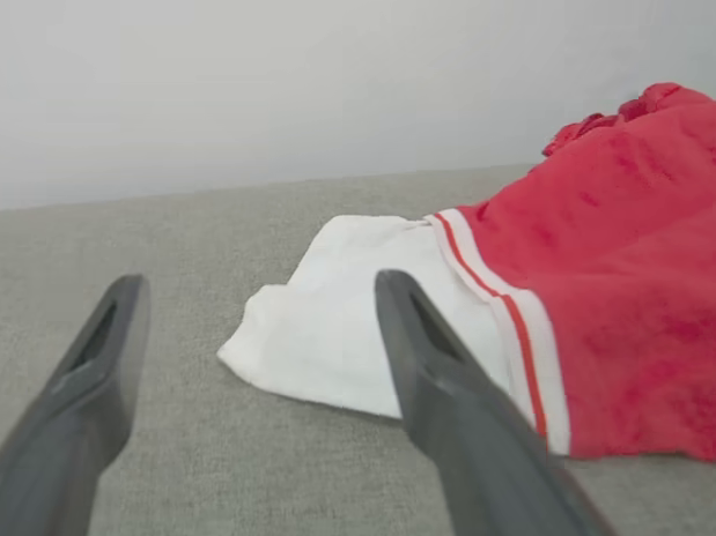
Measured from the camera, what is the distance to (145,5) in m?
0.424

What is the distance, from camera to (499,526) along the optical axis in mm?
67

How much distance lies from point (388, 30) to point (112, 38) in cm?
23.4

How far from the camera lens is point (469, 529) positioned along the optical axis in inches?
2.96

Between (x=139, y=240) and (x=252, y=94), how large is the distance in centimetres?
20.8

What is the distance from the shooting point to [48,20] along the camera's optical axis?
1.357 ft

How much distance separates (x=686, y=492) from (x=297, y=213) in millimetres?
232

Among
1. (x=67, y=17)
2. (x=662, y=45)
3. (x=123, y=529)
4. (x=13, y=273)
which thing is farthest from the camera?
(x=662, y=45)

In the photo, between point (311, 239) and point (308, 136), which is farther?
point (308, 136)

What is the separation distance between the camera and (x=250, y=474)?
0.214 metres

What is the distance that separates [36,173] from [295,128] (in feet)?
0.817

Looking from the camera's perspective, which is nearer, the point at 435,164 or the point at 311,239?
the point at 311,239

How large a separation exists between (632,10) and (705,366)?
0.414 meters

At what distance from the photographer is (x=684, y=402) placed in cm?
22.0

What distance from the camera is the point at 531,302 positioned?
0.752 feet

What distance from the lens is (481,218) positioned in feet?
1.025

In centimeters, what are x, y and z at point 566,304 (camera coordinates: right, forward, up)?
(7.5, 22.5, -1.3)

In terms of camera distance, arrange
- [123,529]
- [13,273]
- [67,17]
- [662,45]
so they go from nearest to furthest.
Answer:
1. [123,529]
2. [13,273]
3. [67,17]
4. [662,45]

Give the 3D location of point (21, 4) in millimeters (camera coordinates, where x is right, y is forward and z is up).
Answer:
(-268, 402, 211)

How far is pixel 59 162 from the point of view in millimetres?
491

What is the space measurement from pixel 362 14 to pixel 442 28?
0.072 metres

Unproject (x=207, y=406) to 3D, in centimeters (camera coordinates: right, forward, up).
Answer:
(-6.3, 23.8, -5.8)
